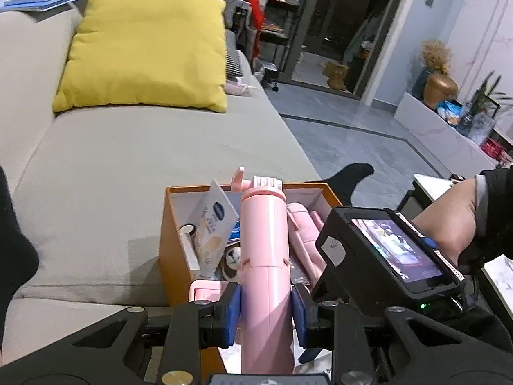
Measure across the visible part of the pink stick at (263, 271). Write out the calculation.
True size ≈ 2.4 cm
Endpoints: (239, 272), (290, 270)
Apparent size = √((290 − 239)² + (272 − 270)²) = 51 px
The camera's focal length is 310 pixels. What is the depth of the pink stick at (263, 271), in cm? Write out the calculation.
Distance = focal length × true size ÷ apparent size = 310 × 2.4 ÷ 51 = 14.6 cm
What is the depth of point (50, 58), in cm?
51.7
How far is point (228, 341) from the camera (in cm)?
9.6
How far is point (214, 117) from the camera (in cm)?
69.9
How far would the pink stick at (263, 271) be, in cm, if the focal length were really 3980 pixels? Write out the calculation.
Distance = focal length × true size ÷ apparent size = 3980 × 2.4 ÷ 51 = 187.3 cm
